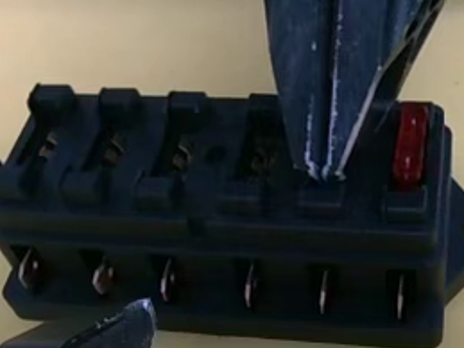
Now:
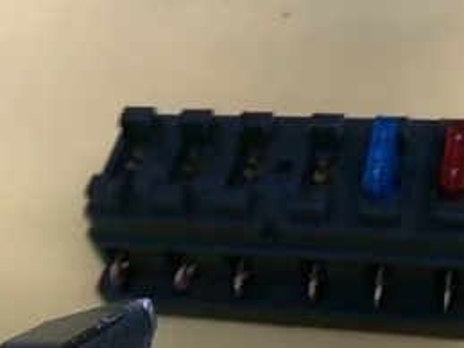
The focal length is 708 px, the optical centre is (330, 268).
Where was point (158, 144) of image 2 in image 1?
[75, 127]
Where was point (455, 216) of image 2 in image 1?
[410, 210]
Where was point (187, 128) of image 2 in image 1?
[106, 109]
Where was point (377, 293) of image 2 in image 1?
[321, 298]
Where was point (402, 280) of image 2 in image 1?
[349, 283]
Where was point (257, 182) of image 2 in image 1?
[185, 171]
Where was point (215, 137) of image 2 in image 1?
[140, 120]
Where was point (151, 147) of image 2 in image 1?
[66, 131]
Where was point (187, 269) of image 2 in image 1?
[106, 271]
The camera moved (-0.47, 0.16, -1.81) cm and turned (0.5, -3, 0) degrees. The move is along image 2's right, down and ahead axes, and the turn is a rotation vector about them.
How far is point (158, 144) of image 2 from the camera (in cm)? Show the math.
Match in image 1: (75, 127)
Lens distortion: small
Without the rotation = (75, 127) rotated by (-0.5, 3, 0) degrees = (117, 136)
Disparity in x = 117 - 158 = -41 px
Pixels from centre = 117 - 330 = -213 px
Depth = (focal length · move right - pixels from centre · move ahead) / disparity = (708 · (-0.47) - (-213) · (-1.81)) / (-41) = (-332.76 - 385.53) / (-41) = -718.29 / (-41) = 17.5 cm
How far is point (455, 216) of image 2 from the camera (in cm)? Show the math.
Match in image 1: (410, 210)
Lens distortion: small
Without the rotation = (410, 210) rotated by (-0.5, 3, 0) degrees = (448, 216)
Disparity in x = 448 - 455 = -7 px, too small to triangulate
Depth ≈ 14.3 cm
